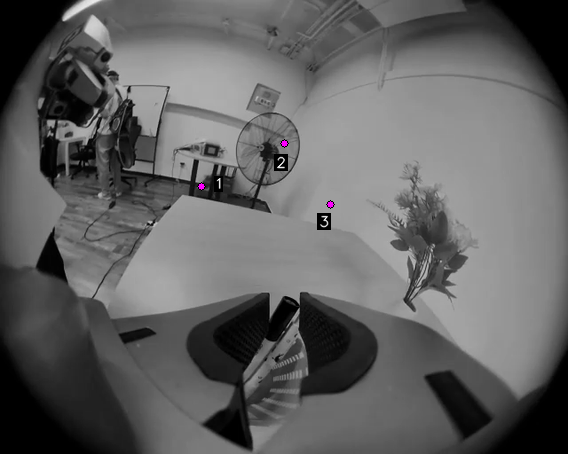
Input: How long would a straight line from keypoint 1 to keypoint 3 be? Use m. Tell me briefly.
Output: They're about 2.12 m apart.
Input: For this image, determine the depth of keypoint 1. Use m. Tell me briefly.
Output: Maybe 2.07 m.
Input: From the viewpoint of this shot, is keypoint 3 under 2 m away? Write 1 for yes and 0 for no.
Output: 1
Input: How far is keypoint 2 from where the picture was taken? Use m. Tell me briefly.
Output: It's roughly 1.24 m from the lens.
